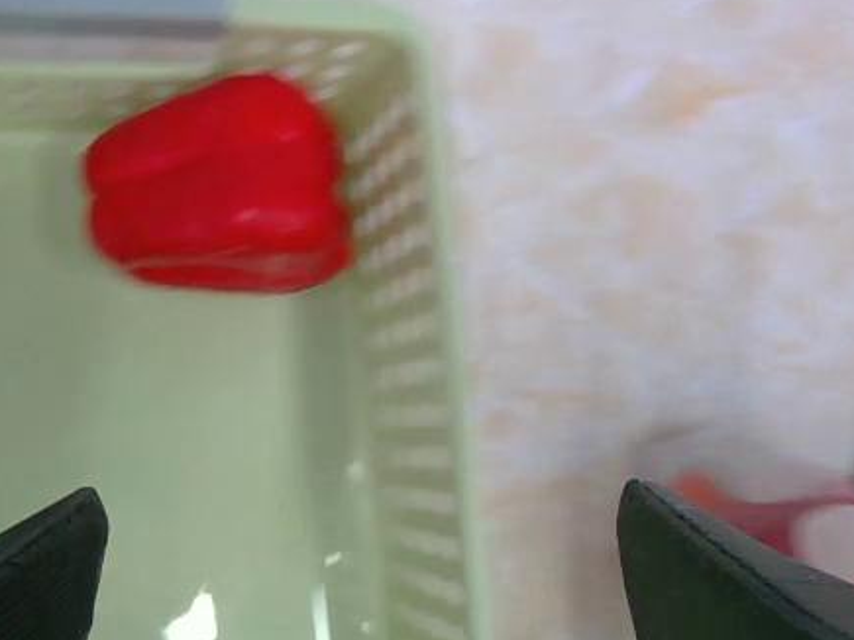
So if I just push forward from here, do I pass within 30 mm of the red pepper? nope
How far forward must the end effector still travel before its fingertips come level with the red pepper? 147 mm
